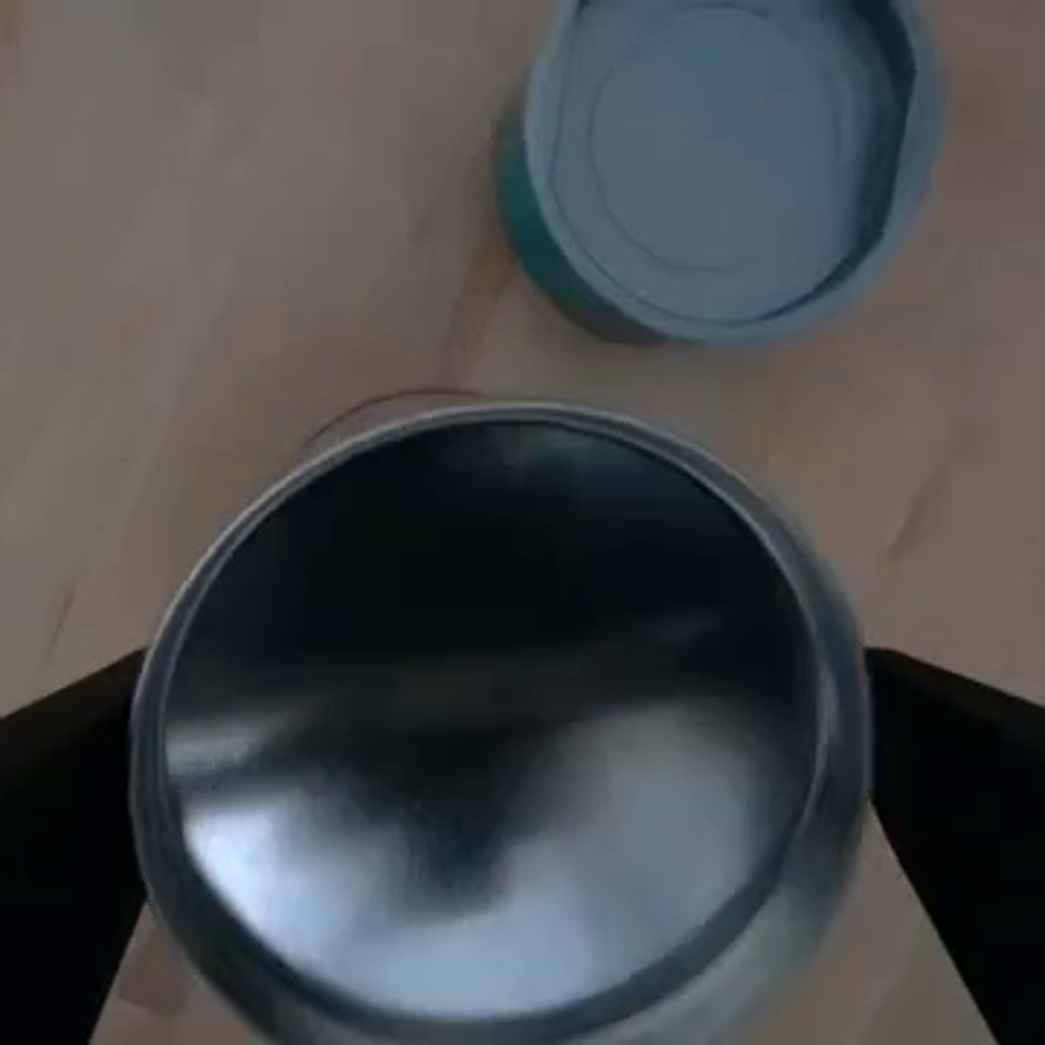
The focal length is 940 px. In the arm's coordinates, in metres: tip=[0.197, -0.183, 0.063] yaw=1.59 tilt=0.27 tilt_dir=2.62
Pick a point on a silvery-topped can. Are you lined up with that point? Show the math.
Silvery-topped can: pixel (503, 730)
Where the gripper would land: (536, 696)
Gap right in the image ≈ -0.007 m
Gap up in the image ≈ 0.001 m
Image right, in the arm's axes = (cos(yaw), sin(yaw)) = (cos(1.59), sin(1.59)) = (-0.019, 1.000)
Image up, in the arm's axes = (-sin(yaw), cos(yaw)) = (-1.000, -0.019)
Move = gap right * image right + gap up * image up = -0.007 * (-0.019, 1.000) + 0.001 * (-1.000, -0.019) = (-0.001, -0.007) m
Goal = tip + move = (0.197, -0.183) + (-0.001, -0.007) = (0.196, -0.190) m
Distance to move = sqrt((-0.001)^2 + (-0.007)^2) = 0.007 m
Lined up (within 0.02 m)? 0.007 < 0.02, so yes
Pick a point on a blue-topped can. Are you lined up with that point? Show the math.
Blue-topped can: pixel (730, 161)
Where the gripper would land: (536, 696)
Gap right in the image ≈ 0.040 m
Gap up in the image ≈ 0.072 m
Image right, in the arm's axes = (cos(yaw), sin(yaw)) = (cos(1.59), sin(1.59)) = (-0.019, 1.000)
Image up, in the arm's axes = (-sin(yaw), cos(yaw)) = (-1.000, -0.019)
Move = gap right * image right + gap up * image up = 0.040 * (-0.019, 1.000) + 0.072 * (-1.000, -0.019) = (-0.073, 0.039) m
Goal = tip + move = (0.197, -0.183) + (-0.073, 0.039) = (0.124, -0.144) m
Distance to move = sqrt((-0.073)^2 + 0.039^2) = 0.083 m
Lined up (within 0.02 m)? 0.083 >= 0.02, so no
